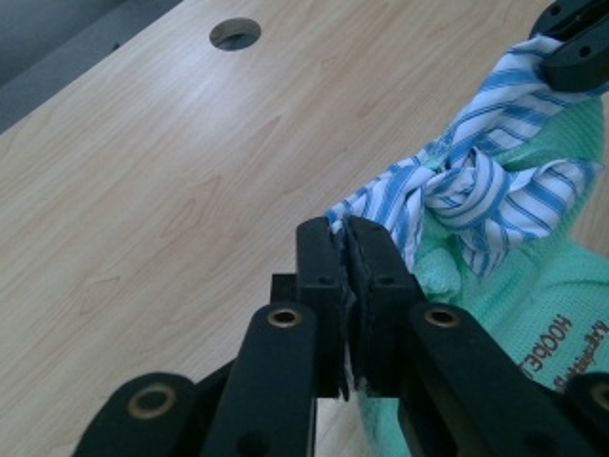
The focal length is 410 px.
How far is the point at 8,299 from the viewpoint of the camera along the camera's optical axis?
263mm

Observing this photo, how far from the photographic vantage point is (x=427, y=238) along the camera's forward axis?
13.2 centimetres

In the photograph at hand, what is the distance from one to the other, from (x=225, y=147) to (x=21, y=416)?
0.703 ft

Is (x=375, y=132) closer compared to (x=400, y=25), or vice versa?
(x=375, y=132)

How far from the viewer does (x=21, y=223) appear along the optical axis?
0.957ft

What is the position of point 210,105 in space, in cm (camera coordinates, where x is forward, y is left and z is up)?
(34.0, 7.8, 10.1)

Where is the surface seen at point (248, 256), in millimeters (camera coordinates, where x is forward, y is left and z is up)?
(270, 37, -18)

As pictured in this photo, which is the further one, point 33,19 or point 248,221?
point 33,19

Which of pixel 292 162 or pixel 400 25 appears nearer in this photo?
pixel 292 162

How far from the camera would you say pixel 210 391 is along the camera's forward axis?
63 mm

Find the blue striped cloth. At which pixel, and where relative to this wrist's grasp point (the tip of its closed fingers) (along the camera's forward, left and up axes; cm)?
[472, 179], offset (-0.4, -3.7, 2.0)

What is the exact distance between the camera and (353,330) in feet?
0.285

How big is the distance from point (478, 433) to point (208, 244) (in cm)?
24.4

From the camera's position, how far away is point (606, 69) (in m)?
0.123

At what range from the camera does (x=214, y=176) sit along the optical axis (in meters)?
0.304

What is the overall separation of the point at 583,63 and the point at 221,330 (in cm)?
21.1

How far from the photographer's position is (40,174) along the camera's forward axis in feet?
1.028

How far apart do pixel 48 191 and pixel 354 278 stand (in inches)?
11.80
